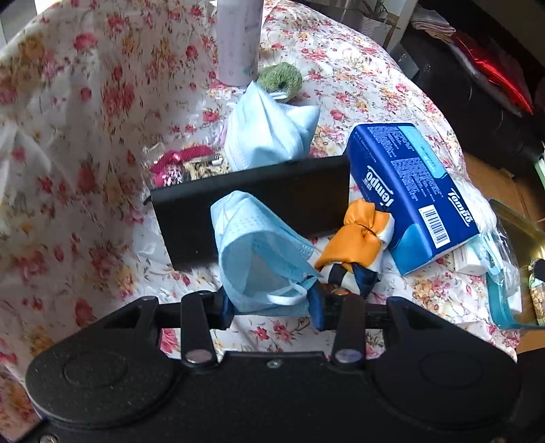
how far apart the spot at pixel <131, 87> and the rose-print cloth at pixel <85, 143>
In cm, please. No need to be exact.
10 centimetres.
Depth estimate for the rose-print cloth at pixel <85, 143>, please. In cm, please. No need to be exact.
16 centimetres.
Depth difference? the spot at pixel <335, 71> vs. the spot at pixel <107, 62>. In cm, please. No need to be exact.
23 centimetres.
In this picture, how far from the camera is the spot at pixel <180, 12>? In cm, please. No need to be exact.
27 centimetres.
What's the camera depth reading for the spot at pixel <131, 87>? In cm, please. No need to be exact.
22 centimetres.
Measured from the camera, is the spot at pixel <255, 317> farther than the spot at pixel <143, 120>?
No.
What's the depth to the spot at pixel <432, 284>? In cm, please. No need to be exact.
24 centimetres.
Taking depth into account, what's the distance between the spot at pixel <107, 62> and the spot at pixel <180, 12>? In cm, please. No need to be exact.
20 centimetres.
